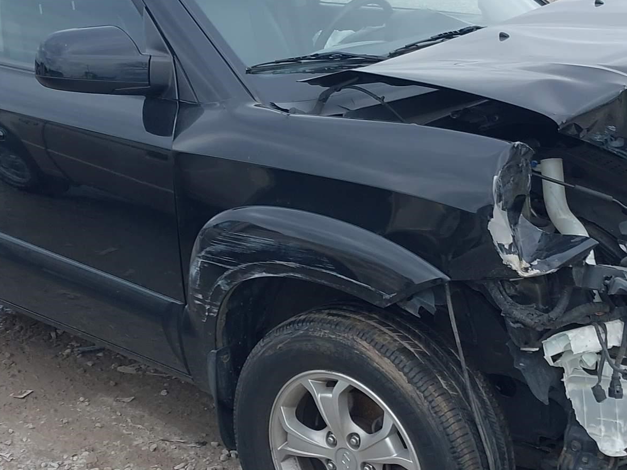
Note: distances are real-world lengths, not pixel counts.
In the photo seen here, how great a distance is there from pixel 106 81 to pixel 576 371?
1.53 metres

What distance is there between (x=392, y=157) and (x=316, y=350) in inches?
22.3

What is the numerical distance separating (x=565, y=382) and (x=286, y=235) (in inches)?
31.4

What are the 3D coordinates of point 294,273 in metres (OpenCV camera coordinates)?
(-0.05, 0.10, 2.82)

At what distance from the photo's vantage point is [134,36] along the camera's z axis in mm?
3296

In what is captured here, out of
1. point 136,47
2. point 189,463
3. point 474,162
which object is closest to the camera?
point 474,162

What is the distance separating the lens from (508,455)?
2.75 m

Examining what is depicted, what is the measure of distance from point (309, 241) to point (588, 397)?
0.79 meters

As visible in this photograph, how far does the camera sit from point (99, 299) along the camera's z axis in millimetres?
3579

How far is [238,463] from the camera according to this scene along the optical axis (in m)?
3.70

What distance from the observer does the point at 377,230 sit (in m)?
2.66

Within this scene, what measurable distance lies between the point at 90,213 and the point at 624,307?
1762 millimetres

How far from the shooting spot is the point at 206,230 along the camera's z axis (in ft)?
9.98

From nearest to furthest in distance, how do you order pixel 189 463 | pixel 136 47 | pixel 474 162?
pixel 474 162
pixel 136 47
pixel 189 463

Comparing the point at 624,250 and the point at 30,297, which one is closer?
the point at 624,250

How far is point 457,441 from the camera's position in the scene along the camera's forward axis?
2657 mm

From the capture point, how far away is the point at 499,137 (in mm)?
2867

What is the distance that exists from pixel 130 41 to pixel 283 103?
0.50 metres

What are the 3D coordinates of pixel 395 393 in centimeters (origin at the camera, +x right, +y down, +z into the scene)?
(21, 40, 270)

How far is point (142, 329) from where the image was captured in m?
3.47

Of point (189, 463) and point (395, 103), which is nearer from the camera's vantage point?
point (395, 103)

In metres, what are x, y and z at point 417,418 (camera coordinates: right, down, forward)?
(0.26, 0.46, 2.68)

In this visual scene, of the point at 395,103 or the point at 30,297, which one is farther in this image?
the point at 30,297
